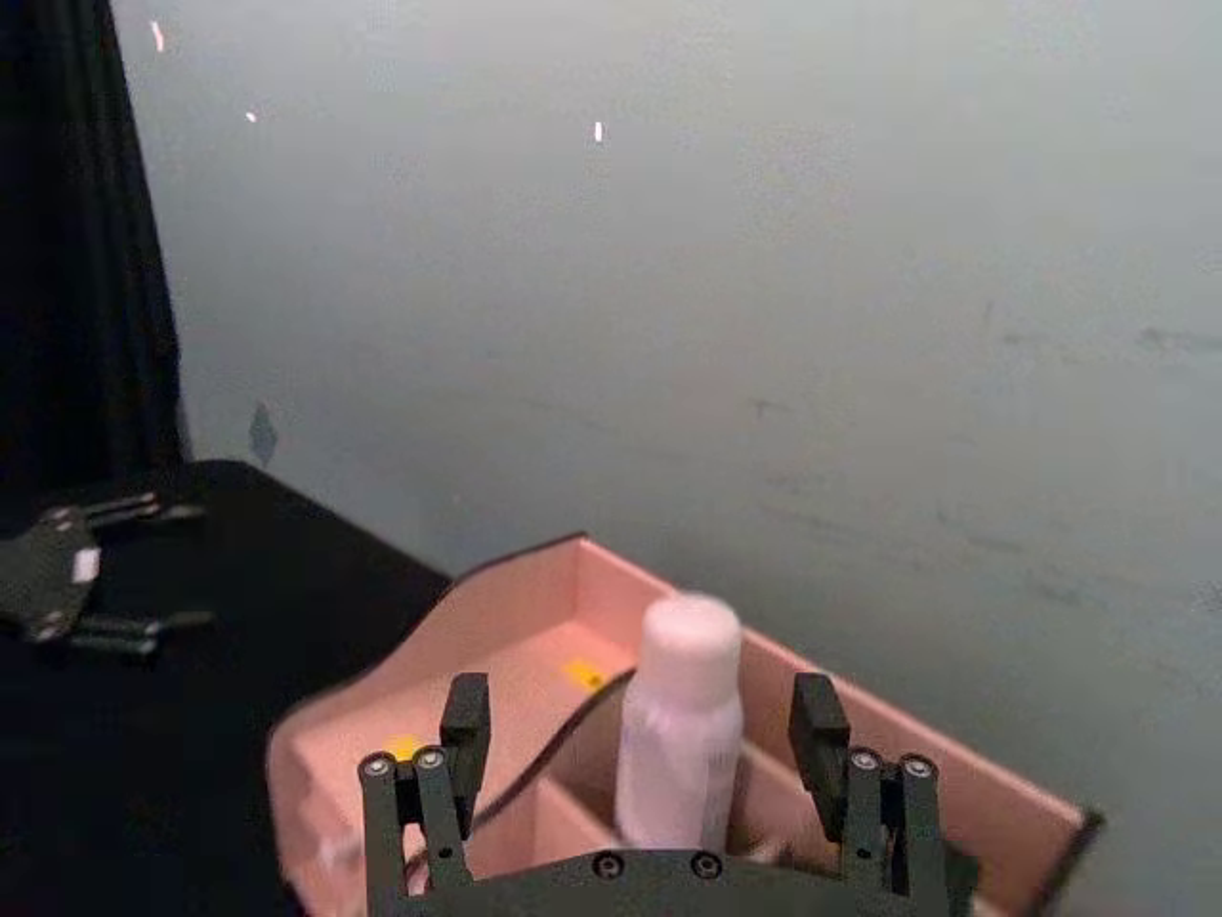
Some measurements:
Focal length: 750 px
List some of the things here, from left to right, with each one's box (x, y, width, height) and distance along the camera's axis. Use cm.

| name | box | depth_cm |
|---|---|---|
| black curtain | [0, 0, 181, 497] | 88.2 |
| white bottle | [615, 594, 128, 258] | 25.6 |

